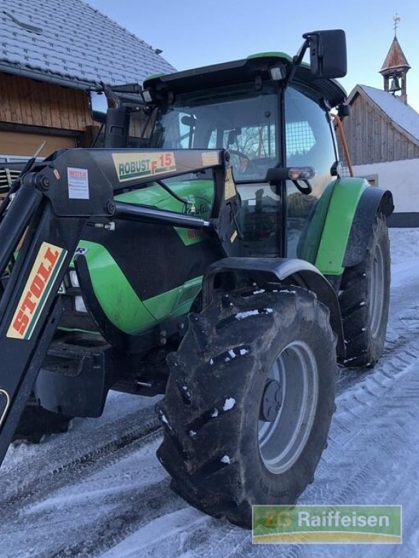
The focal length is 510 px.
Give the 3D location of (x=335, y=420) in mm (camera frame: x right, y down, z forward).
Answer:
(791, 895, 3182)

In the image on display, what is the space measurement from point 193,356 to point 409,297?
5389mm

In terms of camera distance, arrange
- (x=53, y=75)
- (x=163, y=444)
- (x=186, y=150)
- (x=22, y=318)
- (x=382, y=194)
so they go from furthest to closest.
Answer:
1. (x=53, y=75)
2. (x=382, y=194)
3. (x=186, y=150)
4. (x=163, y=444)
5. (x=22, y=318)

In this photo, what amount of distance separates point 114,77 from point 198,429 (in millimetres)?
7669

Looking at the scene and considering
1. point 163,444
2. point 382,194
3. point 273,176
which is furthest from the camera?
point 382,194

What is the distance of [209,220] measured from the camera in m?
2.68

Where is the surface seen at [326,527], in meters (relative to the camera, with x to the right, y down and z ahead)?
(0.51, 1.09, 2.22)

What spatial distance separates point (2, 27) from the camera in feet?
24.2

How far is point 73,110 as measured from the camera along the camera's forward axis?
8.11 meters

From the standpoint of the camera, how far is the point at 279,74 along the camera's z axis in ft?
9.60

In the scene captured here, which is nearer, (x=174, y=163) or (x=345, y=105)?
(x=174, y=163)

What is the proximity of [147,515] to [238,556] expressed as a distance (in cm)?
48

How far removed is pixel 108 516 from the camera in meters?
2.30

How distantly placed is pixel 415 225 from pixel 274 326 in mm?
18851

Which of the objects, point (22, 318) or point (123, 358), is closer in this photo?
point (22, 318)

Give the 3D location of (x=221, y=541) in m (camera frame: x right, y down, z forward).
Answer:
(0.05, 1.11, 2.12)

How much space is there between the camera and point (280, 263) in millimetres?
2385

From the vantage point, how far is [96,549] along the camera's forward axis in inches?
82.2

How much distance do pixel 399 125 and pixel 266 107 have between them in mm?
19545

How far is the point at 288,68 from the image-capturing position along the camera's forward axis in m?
2.95

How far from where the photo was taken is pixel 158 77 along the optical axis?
321cm

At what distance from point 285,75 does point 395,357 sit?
8.39 ft
